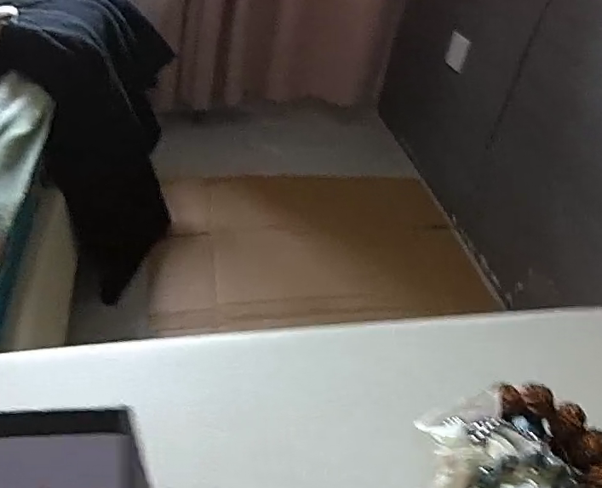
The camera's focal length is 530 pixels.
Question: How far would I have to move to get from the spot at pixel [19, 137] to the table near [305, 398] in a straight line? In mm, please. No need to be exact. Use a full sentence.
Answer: The segment joining the spot at pixel [19, 137] and the table near [305, 398] has a length of 456 mm.

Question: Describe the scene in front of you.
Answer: I'm looking across a white surface into a room with a dark wall on the right and a pinkish curtain at the back. A flat brown sheet that looks like cardboard lies on the grey floor, and dark fabric hangs over the edge of what looks like a bed on the left. Brown beads and a clear plastic bag of small items sit on the near surface, along with part of a dark-edged flat object.

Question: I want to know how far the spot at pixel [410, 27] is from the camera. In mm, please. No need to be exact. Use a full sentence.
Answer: The spot at pixel [410, 27] sits 1447 mm from the camera.

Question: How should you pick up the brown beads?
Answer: Gently, gripping a few beads without pulling hard.

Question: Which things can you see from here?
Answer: I can see a white surface, brown beads, a clear plastic bag, a dark-edged flat object, a brown sheet on the floor, dark fabric, a curtain and a white wall plate.

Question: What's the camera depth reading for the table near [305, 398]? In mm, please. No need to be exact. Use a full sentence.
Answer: The distance between the lens and the table near [305, 398] is 238 mm.

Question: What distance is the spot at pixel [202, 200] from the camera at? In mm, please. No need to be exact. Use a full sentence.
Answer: Measured from the camera, the spot at pixel [202, 200] is 1182 mm away.

